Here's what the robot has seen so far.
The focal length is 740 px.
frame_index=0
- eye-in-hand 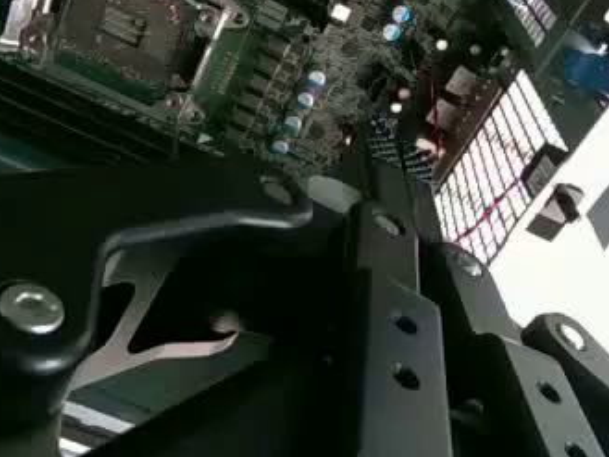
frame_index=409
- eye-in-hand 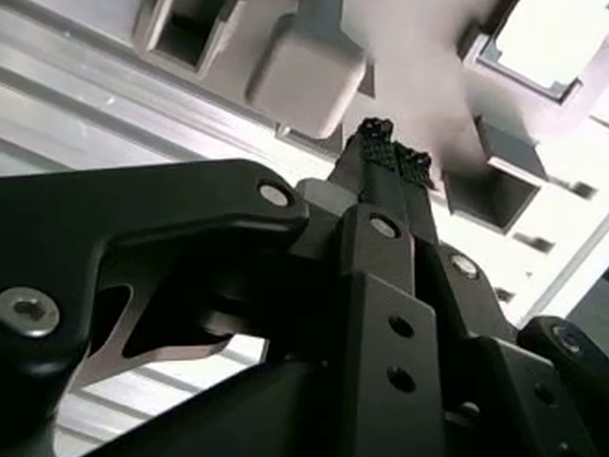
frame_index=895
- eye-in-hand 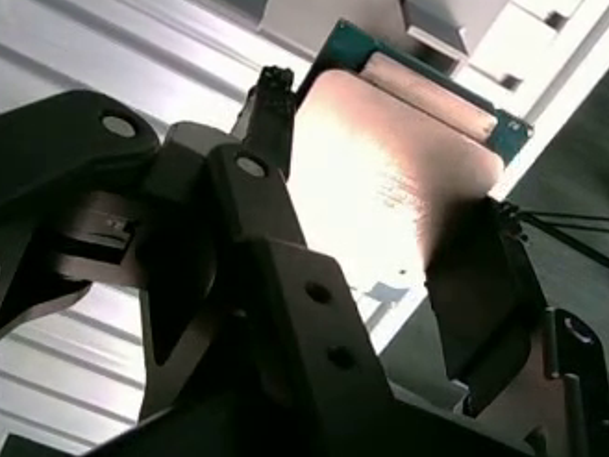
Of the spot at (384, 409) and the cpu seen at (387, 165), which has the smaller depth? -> The spot at (384, 409).
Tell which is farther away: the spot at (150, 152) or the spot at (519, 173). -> The spot at (519, 173).
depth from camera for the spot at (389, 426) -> 72 mm.
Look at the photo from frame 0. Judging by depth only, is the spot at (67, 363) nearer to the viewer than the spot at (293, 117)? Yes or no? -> Yes.
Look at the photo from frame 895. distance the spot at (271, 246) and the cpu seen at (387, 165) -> 58 mm.
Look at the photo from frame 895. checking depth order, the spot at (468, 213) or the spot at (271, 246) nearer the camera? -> The spot at (271, 246).
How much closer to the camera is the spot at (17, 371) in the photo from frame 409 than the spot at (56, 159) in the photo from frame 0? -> 316 mm.
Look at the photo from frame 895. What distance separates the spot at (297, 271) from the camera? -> 88 mm.
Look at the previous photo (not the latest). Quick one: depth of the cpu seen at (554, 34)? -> 327 mm.
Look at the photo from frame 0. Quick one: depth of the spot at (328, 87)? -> 357 mm.
